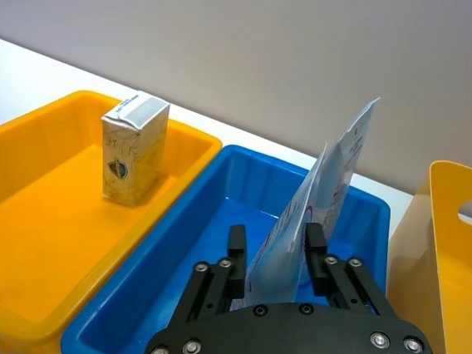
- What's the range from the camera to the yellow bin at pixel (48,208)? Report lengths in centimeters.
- 30.8 centimeters
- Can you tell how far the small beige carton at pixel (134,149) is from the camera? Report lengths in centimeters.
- 27.6 centimeters
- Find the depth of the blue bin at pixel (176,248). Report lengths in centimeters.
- 27.3 centimeters
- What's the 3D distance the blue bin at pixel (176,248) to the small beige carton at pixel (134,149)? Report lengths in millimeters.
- 91 millimeters
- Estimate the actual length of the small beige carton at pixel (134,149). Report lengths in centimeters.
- 11.3 centimeters
